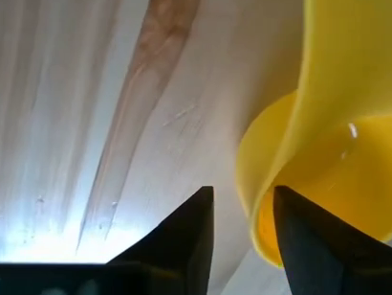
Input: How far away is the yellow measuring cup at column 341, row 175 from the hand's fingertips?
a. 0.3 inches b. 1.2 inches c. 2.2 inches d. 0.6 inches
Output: c.
